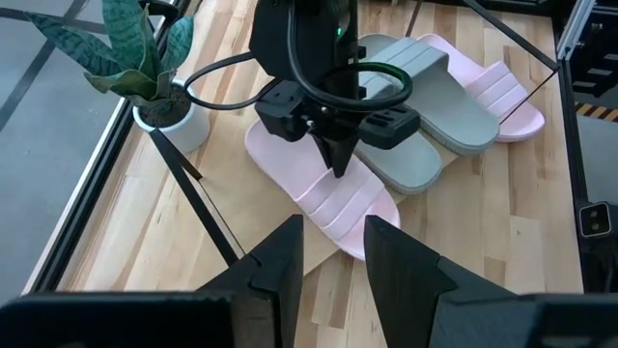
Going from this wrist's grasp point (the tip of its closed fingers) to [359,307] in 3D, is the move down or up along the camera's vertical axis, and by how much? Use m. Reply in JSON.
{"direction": "down", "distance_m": 0.162}

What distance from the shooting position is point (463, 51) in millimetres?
589

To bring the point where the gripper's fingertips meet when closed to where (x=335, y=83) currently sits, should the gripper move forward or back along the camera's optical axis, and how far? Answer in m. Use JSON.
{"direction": "forward", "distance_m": 0.158}

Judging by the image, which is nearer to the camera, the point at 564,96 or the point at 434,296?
the point at 434,296

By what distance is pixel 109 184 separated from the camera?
0.499 m

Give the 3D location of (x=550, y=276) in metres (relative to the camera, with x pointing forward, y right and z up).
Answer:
(0.439, 0.341, -0.143)

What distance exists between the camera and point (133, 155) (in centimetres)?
51.8

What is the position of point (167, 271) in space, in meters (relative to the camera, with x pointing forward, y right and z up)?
(0.452, -0.208, -0.137)

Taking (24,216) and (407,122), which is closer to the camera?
(407,122)

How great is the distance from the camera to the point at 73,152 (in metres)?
1.549

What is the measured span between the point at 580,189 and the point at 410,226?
0.279 m

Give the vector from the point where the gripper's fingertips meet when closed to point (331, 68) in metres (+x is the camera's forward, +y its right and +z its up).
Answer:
(0.143, 0.007, 0.106)

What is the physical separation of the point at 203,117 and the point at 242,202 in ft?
0.536

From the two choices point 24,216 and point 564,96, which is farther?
point 24,216

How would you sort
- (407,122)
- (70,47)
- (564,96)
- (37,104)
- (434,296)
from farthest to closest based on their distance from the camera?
(37,104)
(564,96)
(70,47)
(407,122)
(434,296)

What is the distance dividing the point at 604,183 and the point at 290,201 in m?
0.502

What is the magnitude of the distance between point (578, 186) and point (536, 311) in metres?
0.598

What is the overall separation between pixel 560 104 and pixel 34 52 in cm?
248.0

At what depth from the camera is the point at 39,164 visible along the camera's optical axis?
1.530 meters

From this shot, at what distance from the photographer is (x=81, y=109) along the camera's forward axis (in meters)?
1.646

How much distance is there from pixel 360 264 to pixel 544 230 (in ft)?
0.922

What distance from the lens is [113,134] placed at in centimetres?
52.4

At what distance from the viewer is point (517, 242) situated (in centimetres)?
45.5

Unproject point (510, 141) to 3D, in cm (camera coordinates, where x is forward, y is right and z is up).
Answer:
(50.9, 32.7, 5.7)

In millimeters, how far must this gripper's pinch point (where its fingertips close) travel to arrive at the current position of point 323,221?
266

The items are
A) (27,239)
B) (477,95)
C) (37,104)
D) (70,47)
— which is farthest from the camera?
(37,104)

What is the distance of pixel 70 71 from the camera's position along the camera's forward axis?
174.6cm
